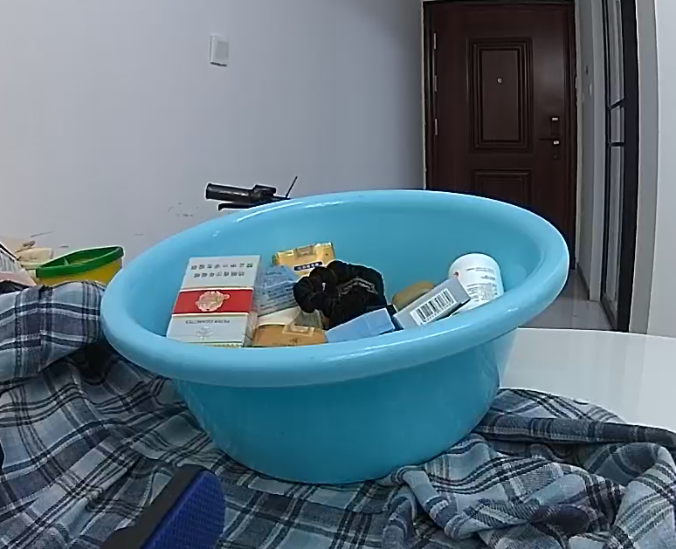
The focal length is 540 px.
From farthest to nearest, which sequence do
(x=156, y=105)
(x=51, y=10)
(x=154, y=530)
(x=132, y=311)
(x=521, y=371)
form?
(x=156, y=105) > (x=51, y=10) > (x=521, y=371) > (x=132, y=311) > (x=154, y=530)

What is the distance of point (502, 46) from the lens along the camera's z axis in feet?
11.063

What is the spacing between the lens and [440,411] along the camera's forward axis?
246 mm

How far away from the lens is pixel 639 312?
1380 millimetres

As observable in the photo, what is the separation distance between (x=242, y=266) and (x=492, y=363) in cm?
16.4

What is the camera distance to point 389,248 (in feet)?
1.380

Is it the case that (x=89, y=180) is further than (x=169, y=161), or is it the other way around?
(x=169, y=161)

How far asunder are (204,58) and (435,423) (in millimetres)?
1250

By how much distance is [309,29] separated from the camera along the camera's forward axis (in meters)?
1.811

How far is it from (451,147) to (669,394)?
3501 mm

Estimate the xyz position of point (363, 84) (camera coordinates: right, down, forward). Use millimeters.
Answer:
(95, -896, 2426)

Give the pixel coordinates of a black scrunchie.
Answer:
[340,289]

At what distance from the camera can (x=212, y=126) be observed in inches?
52.27

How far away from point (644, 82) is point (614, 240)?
1248mm

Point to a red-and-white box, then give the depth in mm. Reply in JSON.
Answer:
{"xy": [213, 302], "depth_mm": 313}

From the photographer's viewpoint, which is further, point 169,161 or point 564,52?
point 564,52

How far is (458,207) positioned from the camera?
38.4 centimetres

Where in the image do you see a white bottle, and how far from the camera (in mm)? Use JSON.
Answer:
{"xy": [477, 276], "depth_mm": 320}

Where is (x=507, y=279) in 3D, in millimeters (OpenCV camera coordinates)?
(107, 3, 327)

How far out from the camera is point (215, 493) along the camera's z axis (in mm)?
103
